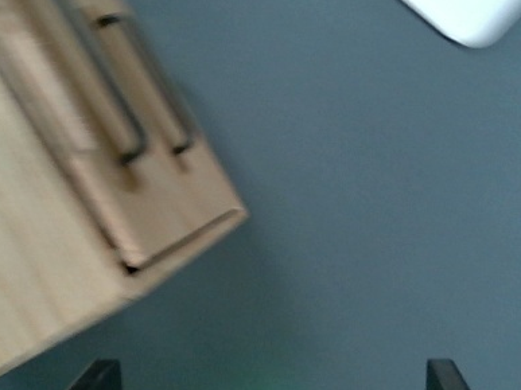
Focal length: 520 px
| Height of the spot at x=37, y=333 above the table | 37.6 cm |
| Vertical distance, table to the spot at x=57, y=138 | 36.8 cm |
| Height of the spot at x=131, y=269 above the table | 36.1 cm |
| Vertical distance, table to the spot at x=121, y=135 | 31.0 cm |
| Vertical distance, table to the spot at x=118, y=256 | 36.4 cm |
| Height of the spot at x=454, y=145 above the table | 0.0 cm |
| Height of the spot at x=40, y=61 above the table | 36.6 cm |
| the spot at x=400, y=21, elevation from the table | 0.0 cm |
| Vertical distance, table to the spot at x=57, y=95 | 36.4 cm |
